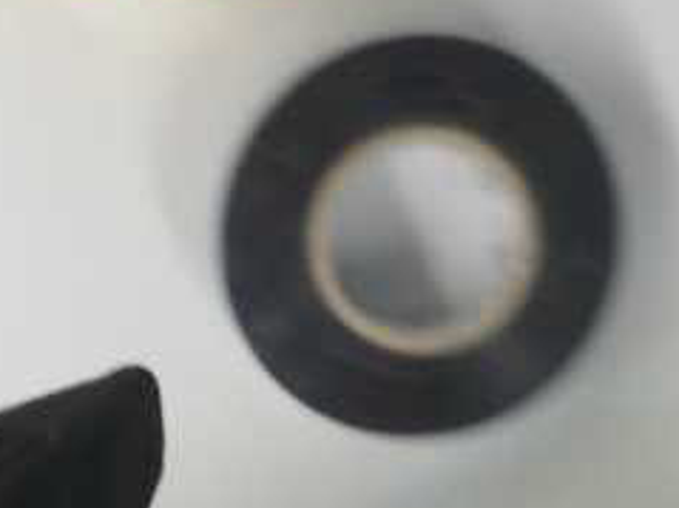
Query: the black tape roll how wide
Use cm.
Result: 6.4
